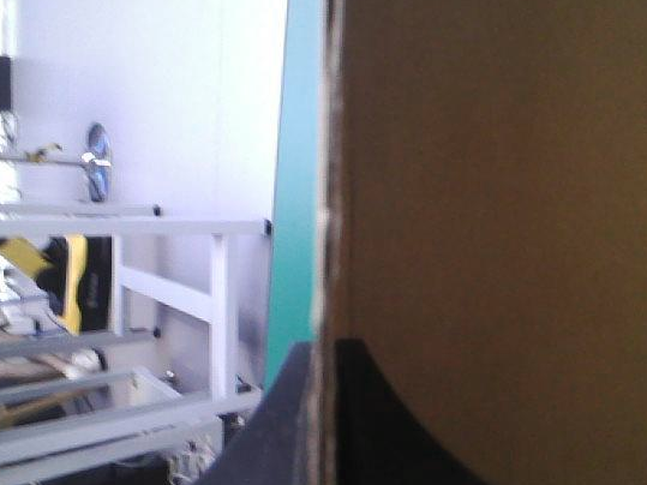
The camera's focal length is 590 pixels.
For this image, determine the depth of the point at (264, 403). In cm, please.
9.2
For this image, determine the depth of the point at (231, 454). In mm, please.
79
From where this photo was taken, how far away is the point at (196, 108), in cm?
203.6
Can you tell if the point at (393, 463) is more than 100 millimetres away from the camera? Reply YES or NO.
NO
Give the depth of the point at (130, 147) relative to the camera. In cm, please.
249.2
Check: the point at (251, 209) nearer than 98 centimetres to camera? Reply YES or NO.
NO
